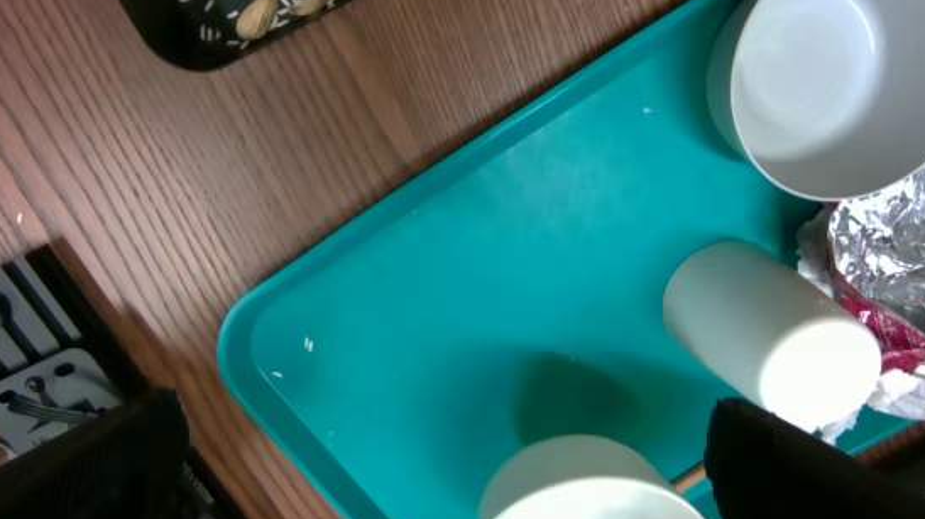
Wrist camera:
**If the bowl at (849,56) were shoved to the left across the picture, would it head toward the middle or the edge?**
the middle

**For someone standing behind the camera and looking the same way, is the cup to their left or right?**
right

**To centre the cup in the next shot, should the wrist yaw right or left?**
right

